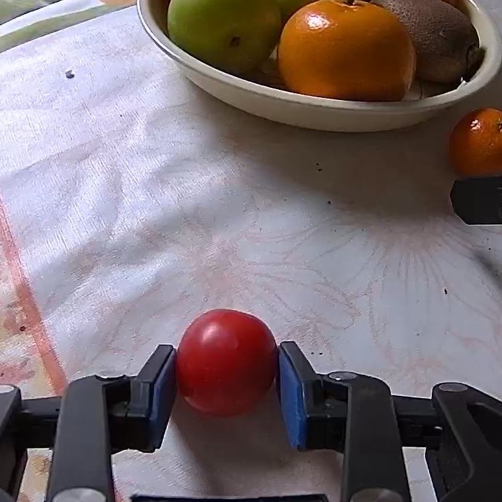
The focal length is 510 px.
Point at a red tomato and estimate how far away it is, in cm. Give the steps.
Location: (226, 354)
Endpoints: (226, 309), (226, 415)
Apparent span = 415 − 309 = 106 px
Real span ≈ 3.1 cm
Depth = focal length × real span ÷ apparent span = 510 × 3.1 ÷ 106 = 14.9 cm
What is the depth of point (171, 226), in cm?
20.3
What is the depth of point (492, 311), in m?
0.180
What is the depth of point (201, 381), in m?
0.139
